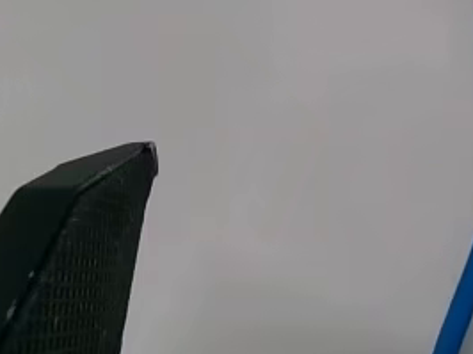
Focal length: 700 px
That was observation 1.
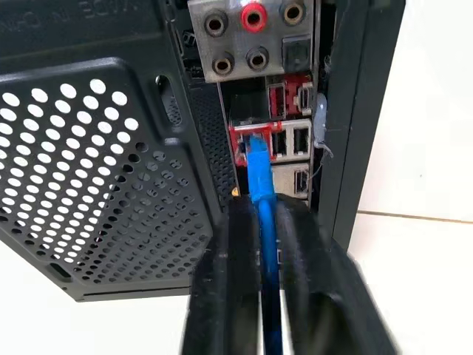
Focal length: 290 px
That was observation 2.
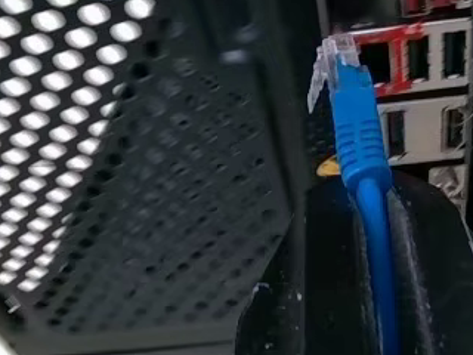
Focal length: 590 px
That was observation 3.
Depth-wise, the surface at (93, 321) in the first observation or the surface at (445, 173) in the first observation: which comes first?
surface at (93, 321) in the first observation
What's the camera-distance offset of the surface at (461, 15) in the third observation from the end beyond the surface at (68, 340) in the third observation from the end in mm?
115
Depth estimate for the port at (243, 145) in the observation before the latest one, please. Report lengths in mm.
118
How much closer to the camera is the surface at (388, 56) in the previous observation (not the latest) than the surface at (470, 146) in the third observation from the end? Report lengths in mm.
71
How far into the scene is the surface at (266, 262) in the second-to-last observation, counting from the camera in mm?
75
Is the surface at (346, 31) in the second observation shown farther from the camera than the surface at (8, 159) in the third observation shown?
No
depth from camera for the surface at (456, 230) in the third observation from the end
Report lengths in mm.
154
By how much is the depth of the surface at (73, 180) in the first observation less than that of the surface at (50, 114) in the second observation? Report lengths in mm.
26
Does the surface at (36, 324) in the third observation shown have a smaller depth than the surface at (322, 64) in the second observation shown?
No
